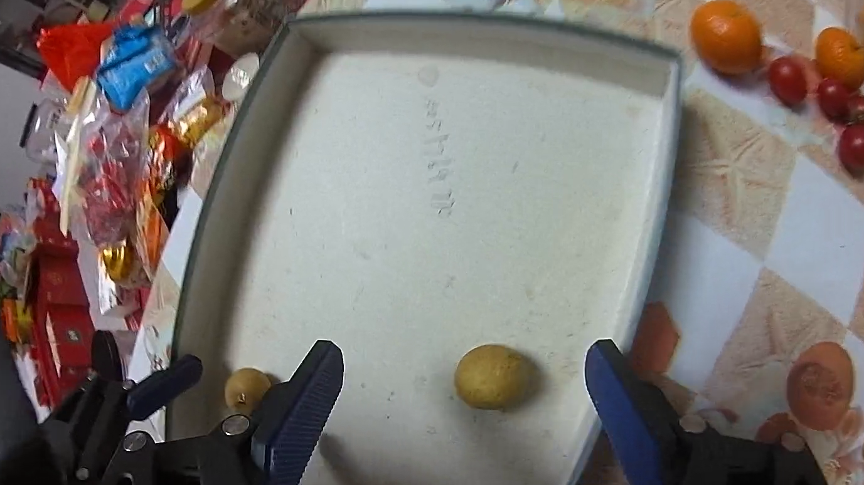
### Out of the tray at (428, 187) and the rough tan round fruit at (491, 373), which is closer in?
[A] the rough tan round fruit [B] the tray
A

